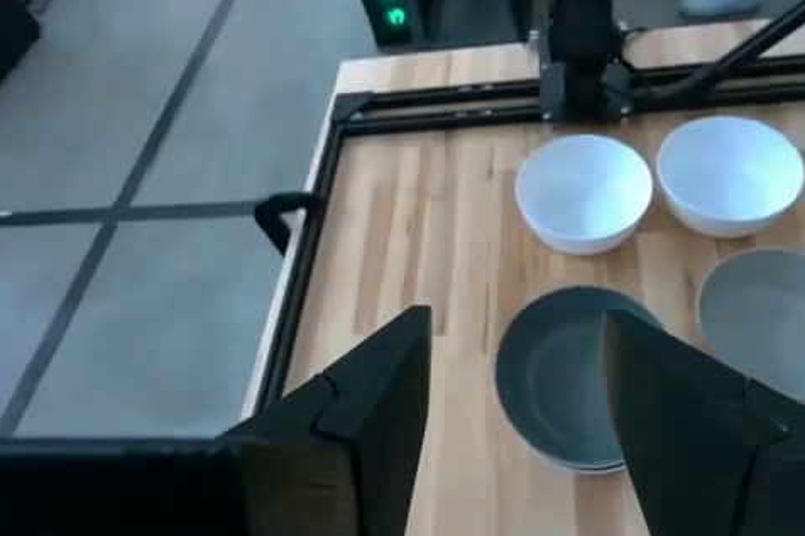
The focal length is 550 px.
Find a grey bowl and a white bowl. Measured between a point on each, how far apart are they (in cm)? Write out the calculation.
Grey bowl: at (548, 372), depth ≈ 53.1 cm
White bowl: at (729, 161), depth ≈ 67.8 cm
Offset across the image ≈ 33.4 cm
Depth offset = 67.8 - 53.1 = 14.7 cm
Total distance = sqrt(offset across the image^2 + depth offset^2) = sqrt(33.4^2 + 14.7^2) = 36.5 cm
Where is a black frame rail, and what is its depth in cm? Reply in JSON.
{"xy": [739, 80], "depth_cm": 77.2}
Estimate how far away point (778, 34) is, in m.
0.665
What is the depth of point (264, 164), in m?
2.158
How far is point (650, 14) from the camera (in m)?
2.325
